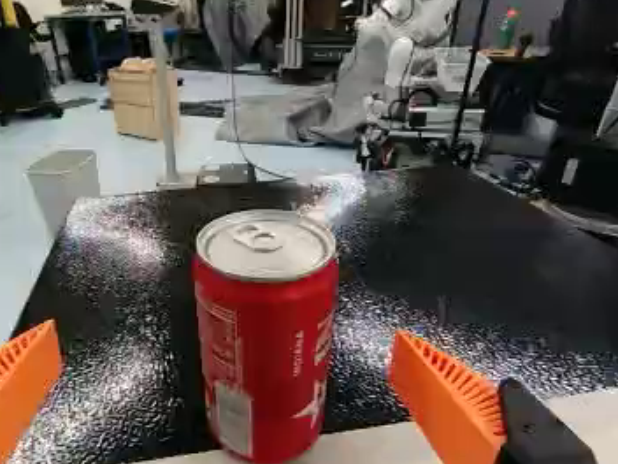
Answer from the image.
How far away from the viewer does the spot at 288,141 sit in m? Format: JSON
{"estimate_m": 3.33}
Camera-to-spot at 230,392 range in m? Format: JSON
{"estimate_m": 0.18}
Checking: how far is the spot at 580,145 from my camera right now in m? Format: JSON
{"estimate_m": 1.42}
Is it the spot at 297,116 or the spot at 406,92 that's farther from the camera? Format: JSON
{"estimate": "spot at 297,116"}
